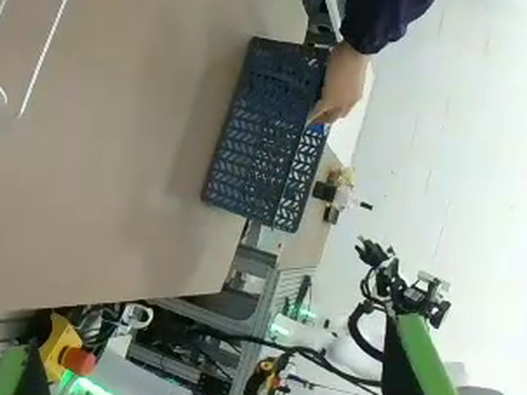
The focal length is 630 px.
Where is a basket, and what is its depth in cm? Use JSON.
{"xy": [266, 152], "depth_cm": 91.2}
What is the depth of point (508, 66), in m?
4.256
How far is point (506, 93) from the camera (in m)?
4.225
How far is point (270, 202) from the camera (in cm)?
89.1
